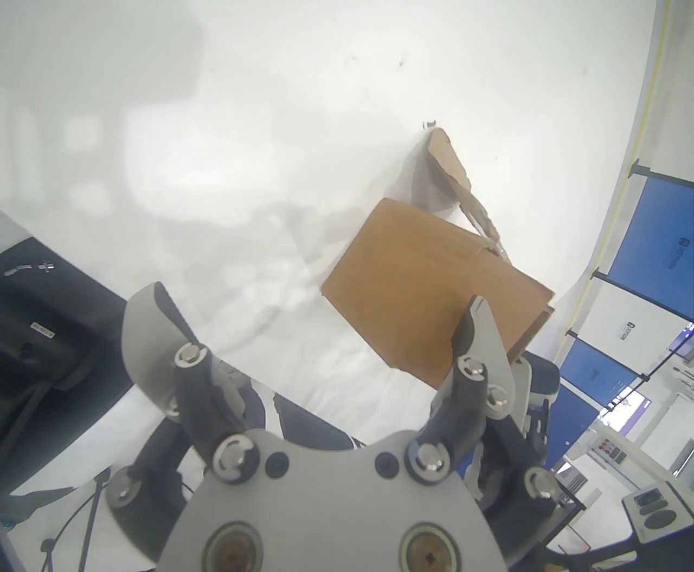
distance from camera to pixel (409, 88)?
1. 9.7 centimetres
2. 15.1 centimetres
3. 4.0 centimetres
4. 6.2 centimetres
2. 15.1 centimetres
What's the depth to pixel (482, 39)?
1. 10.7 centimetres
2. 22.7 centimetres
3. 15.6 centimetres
3. 15.6 centimetres
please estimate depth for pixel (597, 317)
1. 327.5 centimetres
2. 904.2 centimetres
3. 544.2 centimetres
1. 327.5 centimetres
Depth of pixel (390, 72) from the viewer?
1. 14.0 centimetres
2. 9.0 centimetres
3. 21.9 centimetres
1. 14.0 centimetres
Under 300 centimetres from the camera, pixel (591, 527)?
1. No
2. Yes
1. No
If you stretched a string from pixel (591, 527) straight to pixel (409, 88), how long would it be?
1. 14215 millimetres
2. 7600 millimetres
2. 7600 millimetres
